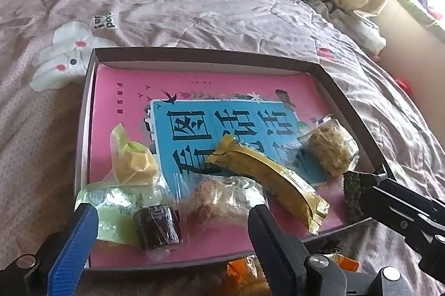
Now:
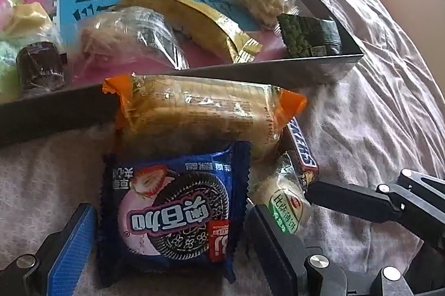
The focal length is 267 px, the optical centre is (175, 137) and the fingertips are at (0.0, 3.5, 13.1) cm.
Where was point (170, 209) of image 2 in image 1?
out of view
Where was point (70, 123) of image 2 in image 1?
[179, 274]
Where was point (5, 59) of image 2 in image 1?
[123, 210]
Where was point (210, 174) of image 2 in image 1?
out of view
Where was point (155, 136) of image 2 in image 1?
out of view
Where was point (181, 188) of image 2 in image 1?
out of view
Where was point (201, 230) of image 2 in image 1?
out of view
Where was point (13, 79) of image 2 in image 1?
[132, 231]
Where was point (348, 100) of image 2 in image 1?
[385, 237]
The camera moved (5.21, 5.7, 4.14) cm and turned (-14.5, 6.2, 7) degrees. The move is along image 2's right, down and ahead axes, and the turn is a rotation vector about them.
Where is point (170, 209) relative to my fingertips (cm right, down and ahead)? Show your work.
Match in image 1: out of view, so can't triangulate
Estimated depth ~ 11.2 cm
Right of the camera = (x - centre x) * depth / focal length = (170 - 175) * 11.2 / 267 = -0.2 cm
Down from the camera = (y - centre y) * depth / focal length = (209 - 137) * 11.2 / 267 = 3.0 cm
From the fingertips = (right, down, depth) - fingertips = (-0.2, 3.0, 11.2) - (0.0, 3.5, 13.1) = (-0.2, -0.5, -1.9) cm
Between the fingers? yes
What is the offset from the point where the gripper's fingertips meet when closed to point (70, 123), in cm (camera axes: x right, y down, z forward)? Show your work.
Match in image 1: (179, 274)
Lens distortion: too large to triangulate
Estimated depth ~ 13.5 cm
Right of the camera ~ -5.6 cm
Down from the camera ~ -0.8 cm
From the fingertips = (right, down, depth) - fingertips = (-5.6, -0.8, 13.5) - (0.0, 3.5, 13.1) = (-5.6, -4.3, 0.4) cm
Between the fingers? no
